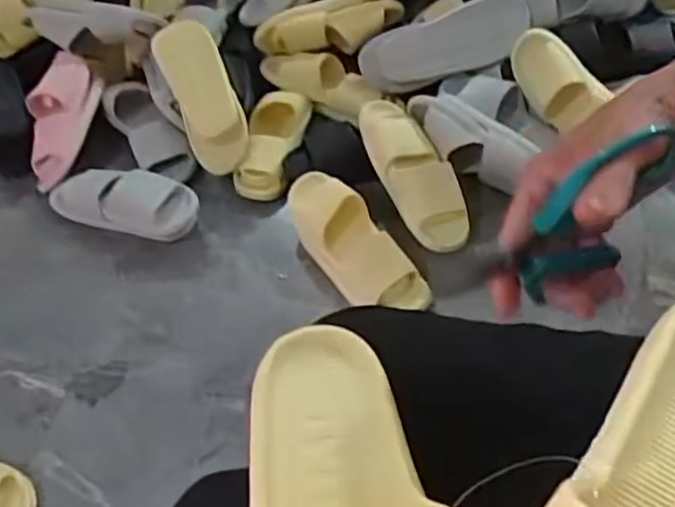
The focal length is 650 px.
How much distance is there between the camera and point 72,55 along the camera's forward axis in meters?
1.296

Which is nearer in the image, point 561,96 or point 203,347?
point 203,347

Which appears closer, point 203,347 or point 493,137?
point 203,347

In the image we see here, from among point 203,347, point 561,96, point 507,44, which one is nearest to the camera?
point 203,347

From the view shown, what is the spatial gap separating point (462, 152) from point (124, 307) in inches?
23.74

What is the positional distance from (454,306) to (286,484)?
73.7cm

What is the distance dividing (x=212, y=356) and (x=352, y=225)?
0.293m

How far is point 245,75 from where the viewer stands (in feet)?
4.224

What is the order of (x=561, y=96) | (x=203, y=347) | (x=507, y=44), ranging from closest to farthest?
1. (x=203, y=347)
2. (x=561, y=96)
3. (x=507, y=44)

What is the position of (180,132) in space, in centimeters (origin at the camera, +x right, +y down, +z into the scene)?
(-30.2, -23.3, 126.0)

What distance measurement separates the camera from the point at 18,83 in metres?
1.303

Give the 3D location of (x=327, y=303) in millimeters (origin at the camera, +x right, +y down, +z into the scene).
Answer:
(-16, 79, 1038)

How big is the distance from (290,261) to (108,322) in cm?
30.9

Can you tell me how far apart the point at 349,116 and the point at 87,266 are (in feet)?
1.832

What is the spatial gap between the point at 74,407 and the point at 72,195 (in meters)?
0.419

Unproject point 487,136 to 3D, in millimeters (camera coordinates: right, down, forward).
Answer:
(249, -195, 1086)

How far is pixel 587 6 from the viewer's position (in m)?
1.211

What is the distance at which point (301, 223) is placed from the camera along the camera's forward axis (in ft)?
3.443

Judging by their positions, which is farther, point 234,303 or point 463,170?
point 463,170

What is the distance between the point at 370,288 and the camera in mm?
1047

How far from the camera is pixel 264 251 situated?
1114mm

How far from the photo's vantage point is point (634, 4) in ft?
4.040

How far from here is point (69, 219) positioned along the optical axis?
117.6 centimetres
